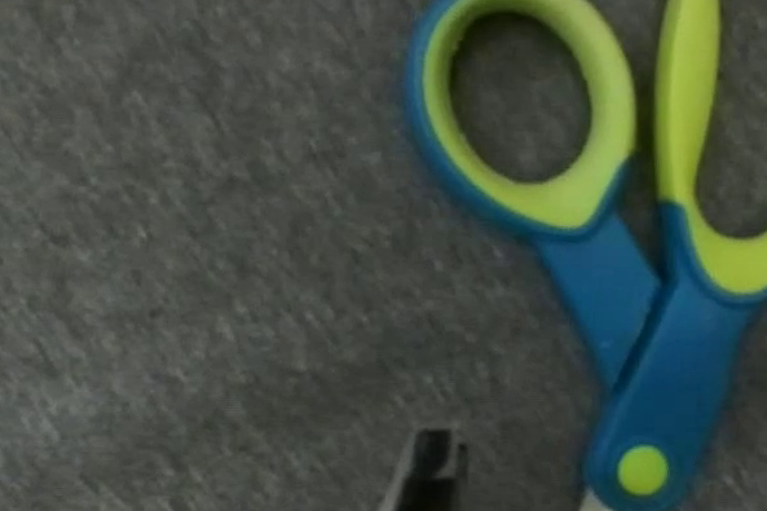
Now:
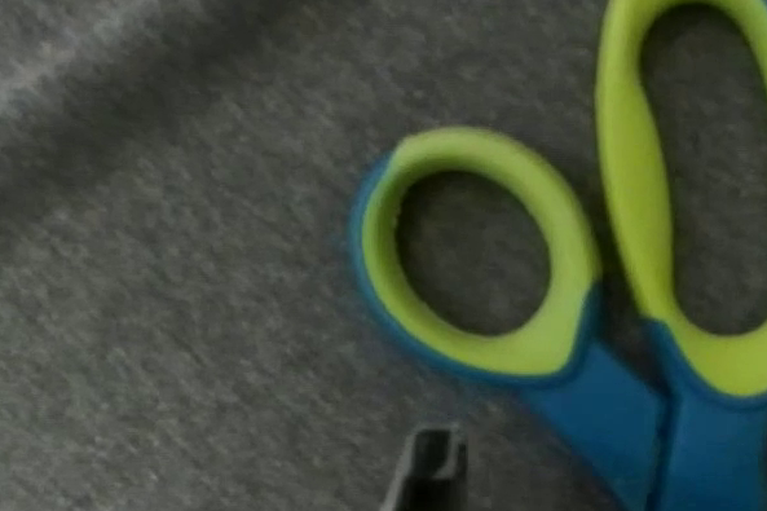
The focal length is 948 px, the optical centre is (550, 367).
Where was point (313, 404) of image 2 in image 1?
[325, 202]
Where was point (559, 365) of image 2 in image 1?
[576, 224]
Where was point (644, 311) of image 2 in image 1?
[665, 195]
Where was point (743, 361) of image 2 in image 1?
[734, 263]
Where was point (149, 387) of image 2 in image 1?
[160, 143]
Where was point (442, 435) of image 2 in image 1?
on the gripper
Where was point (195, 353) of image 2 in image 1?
[217, 122]
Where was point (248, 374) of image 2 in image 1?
[267, 156]
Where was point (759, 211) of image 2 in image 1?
out of view
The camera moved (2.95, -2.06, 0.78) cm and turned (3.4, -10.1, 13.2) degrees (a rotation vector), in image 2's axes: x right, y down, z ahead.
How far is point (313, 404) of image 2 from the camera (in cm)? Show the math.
Match in image 1: (325, 202)
Lens distortion: small
With the camera's turn undone = (325, 202) rotated by (-3.4, 10.1, -13.2) degrees = (472, 298)
Parallax in x = 472 - 313 = 159 px
Pixels from centre = 472 - 550 = -78 px
Depth = (focal length · move right - pixels from centre · move ahead) / parallax = (948 · 2.95 - (-78) · 0.78) / 159 = (2796.6 - (-60.84)) / 159 = 2857.44 / 159 = 18.0 cm
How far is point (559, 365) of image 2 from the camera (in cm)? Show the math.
Match in image 1: (576, 224)
Lens distortion: small
With the camera's turn undone = (576, 224) rotated by (-3.4, 10.1, -13.2) degrees = (716, 257)
Parallax in x = 716 - 559 = 157 px
Pixels from centre = 716 - 550 = 166 px
Depth = (focal length · move right - pixels from centre · move ahead) / parallax = (948 · 2.95 - 166 · 0.78) / 157 = (2796.6 - 129.48) / 157 = 2667.12 / 157 = 17.0 cm
